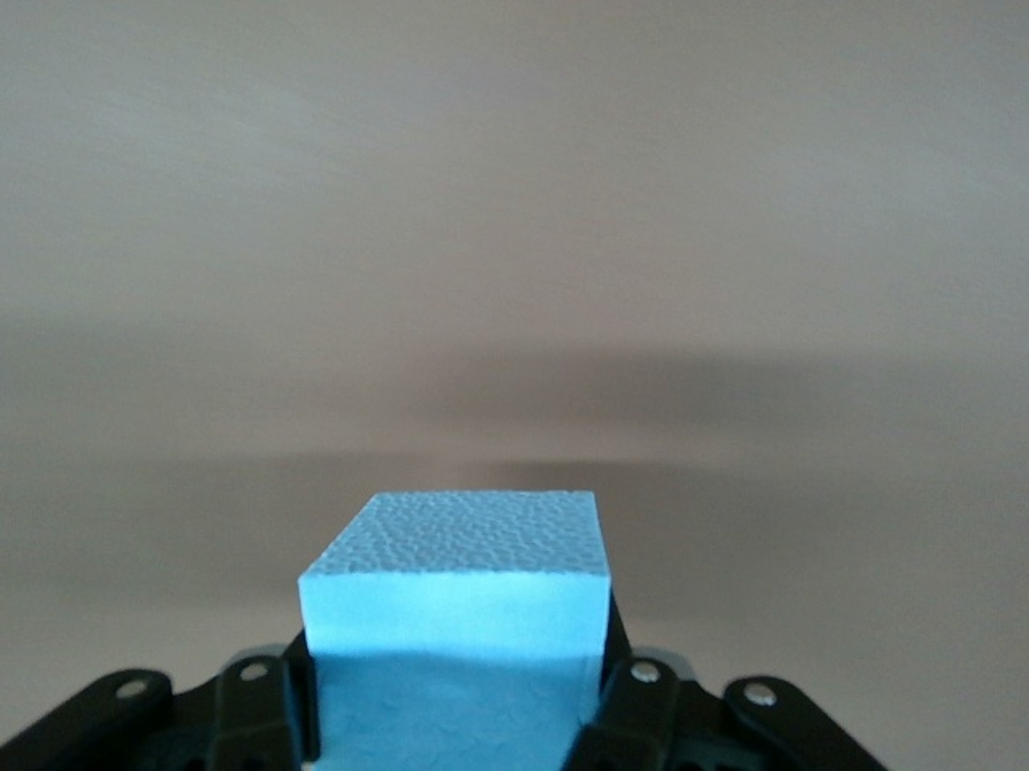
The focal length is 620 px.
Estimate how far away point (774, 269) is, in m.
0.234
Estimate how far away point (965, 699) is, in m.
0.278
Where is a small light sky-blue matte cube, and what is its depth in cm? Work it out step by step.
Pixel: (455, 606)
Opposite edges: (306, 631), (605, 631)
Apparent size = 605 - 306 = 299 px
Physical size ≈ 5.6 cm
Distance from the camera = focal length × physical size / apparent size = 620 × 5.6 / 299 = 11.6 cm
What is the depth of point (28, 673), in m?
0.253
